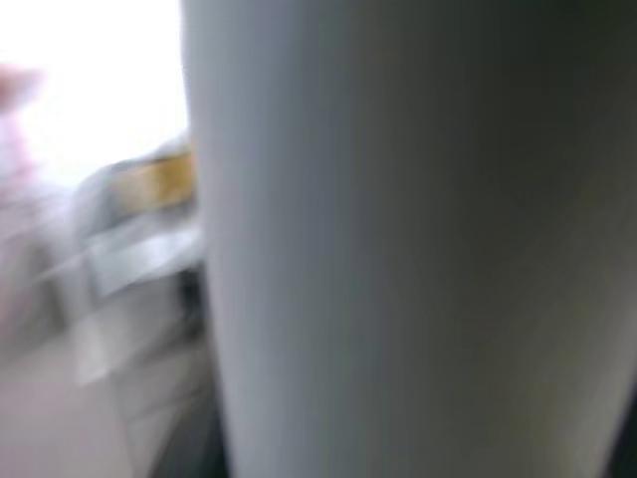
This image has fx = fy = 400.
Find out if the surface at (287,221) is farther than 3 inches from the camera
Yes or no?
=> no
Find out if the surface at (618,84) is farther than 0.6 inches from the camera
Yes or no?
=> yes
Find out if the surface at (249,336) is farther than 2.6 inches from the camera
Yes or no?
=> no
